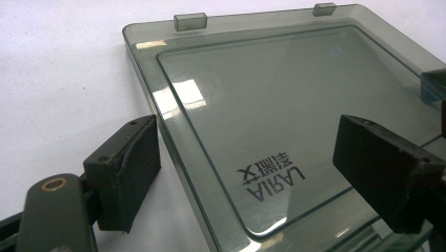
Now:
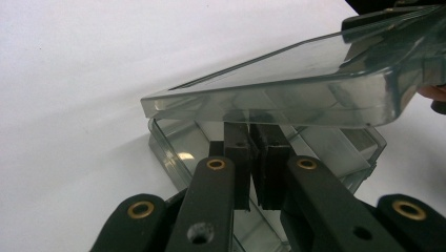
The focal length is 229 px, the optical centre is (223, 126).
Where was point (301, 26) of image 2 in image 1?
out of view
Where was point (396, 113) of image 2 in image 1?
moved
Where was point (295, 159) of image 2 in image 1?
on the gripper
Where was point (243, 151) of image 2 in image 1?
on the gripper
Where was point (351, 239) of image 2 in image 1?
on the gripper
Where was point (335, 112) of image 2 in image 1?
moved
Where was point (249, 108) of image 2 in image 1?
moved
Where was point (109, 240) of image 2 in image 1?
on the gripper
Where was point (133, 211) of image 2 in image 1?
on the gripper
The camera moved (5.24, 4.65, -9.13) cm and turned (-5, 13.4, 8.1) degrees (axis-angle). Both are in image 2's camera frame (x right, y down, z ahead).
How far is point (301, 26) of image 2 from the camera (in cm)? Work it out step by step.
In image 1: out of view, so can't triangulate
Depth by eye ≈ 36.3 cm
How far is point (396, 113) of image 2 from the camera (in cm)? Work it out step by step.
In image 1: it moved, so can't triangulate
Depth by eye ≈ 5.7 cm
